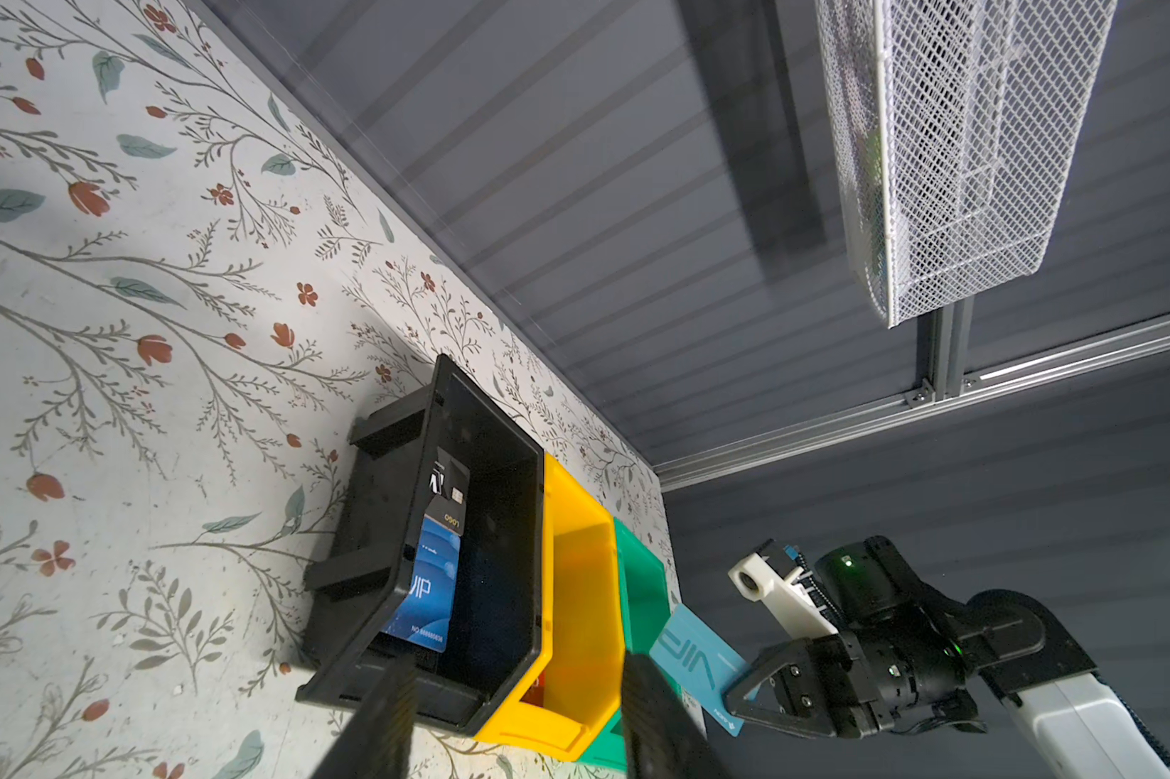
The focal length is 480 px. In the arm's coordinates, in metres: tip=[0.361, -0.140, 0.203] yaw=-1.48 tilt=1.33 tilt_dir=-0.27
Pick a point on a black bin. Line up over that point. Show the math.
Black bin: at (480, 638)
Spot straight below the gripper: (111, 744)
Gap right in the picture: about 0.167 m
Gap up in the picture: about 0.064 m
Picture right, in the arm's axes = (cos(yaw), sin(yaw)) = (cos(-1.48), sin(-1.48)) = (0.091, -0.996)
Picture up, in the arm's axes = (-sin(yaw), cos(yaw)) = (0.996, 0.091)
Move = gap right * picture right + gap up * picture up = 0.167 * (0.091, -0.996) + 0.064 * (0.996, 0.091) = (0.079, -0.161) m
Goal = tip + move = (0.361, -0.140) + (0.079, -0.161) = (0.440, -0.301) m
Distance to move = sqrt(0.079^2 + (-0.161)^2) = 0.179 m
Lined up already (within 0.02 m)? 0.179 >= 0.02, so no
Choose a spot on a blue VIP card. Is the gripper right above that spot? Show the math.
Blue VIP card: at (419, 624)
Spot straight below the gripper: (111, 744)
Gap right in the picture: about 0.128 m
Gap up in the picture: about 0.066 m
Picture right, in the arm's axes = (cos(yaw), sin(yaw)) = (cos(-1.48), sin(-1.48)) = (0.091, -0.996)
Picture up, in the arm's axes = (-sin(yaw), cos(yaw)) = (0.996, 0.091)
Move = gap right * picture right + gap up * picture up = 0.128 * (0.091, -0.996) + 0.066 * (0.996, 0.091) = (0.077, -0.121) m
Goal = tip + move = (0.361, -0.140) + (0.077, -0.121) = (0.438, -0.261) m
Distance to move = sqrt(0.077^2 + (-0.121)^2) = 0.143 m
Lined up (within 0.02 m)? 0.143 >= 0.02, so no
